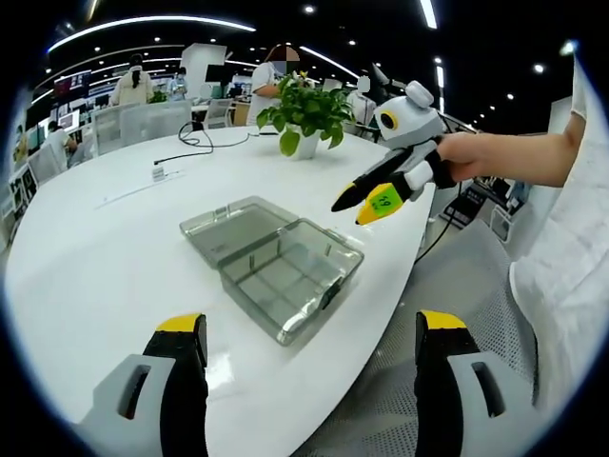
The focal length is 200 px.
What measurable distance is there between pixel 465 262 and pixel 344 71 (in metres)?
6.095

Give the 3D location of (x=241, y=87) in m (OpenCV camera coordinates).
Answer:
(-1.821, -3.758, 4.187)

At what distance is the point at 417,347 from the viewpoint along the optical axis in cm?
8.3

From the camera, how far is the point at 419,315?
96 mm

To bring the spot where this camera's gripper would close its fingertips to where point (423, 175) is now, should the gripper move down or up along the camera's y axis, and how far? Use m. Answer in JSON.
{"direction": "up", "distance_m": 0.113}

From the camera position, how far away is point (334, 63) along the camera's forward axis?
162.43 inches

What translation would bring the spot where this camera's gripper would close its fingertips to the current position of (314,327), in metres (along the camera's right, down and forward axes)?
(0.003, 0.061, 0.105)

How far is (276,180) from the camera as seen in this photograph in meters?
0.533

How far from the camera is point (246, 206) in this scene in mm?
358

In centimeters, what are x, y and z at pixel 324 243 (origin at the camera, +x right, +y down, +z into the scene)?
(2.4, 2.4, 30.7)

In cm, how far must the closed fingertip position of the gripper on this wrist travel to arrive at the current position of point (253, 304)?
8.9

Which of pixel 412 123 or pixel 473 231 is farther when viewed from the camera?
pixel 473 231

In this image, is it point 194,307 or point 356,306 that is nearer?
point 194,307

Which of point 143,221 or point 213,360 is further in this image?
point 143,221

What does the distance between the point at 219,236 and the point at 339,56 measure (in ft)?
19.094

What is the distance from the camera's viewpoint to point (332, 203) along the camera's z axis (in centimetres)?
48.9

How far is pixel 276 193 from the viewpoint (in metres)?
0.472

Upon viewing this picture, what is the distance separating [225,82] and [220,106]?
1.079 metres

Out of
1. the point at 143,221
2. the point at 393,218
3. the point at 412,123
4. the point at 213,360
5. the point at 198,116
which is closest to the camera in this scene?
the point at 213,360

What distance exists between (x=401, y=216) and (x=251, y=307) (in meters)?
0.470

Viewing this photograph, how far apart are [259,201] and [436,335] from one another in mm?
353

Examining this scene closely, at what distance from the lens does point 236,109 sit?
383.1 cm

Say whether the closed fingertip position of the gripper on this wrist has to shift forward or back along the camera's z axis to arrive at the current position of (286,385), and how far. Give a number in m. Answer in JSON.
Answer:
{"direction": "forward", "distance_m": 0.040}

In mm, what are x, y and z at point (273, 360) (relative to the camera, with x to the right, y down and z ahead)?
(-38, 140, 176)

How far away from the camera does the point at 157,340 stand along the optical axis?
0.061 m

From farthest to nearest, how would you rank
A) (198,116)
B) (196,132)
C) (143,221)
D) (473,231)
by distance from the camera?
(198,116) > (196,132) > (143,221) > (473,231)

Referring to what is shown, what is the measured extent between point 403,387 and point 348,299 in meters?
0.147
